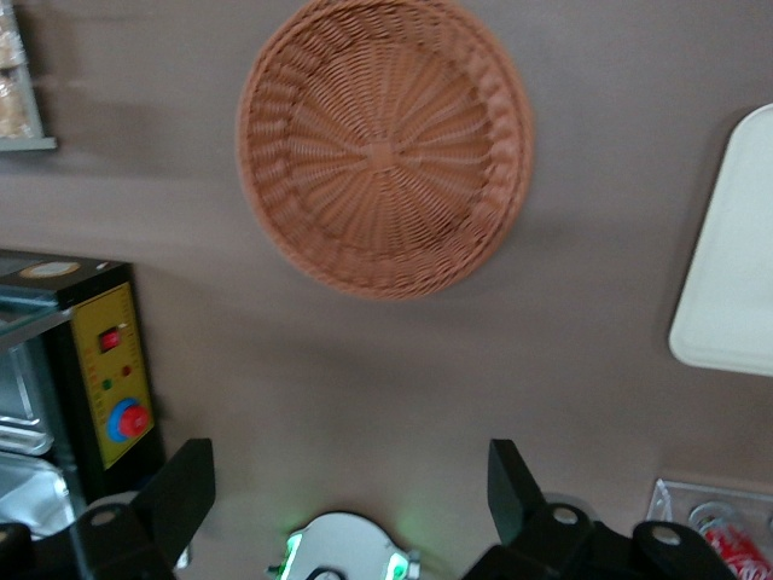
Depth estimate for the basket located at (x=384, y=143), please.

494 mm

Give the horizontal offset in the image from the fingertips to the basket.

9 mm right

How far vertically does the basket sit from the gripper's forward line, in the gripper's own frame?

156 mm up

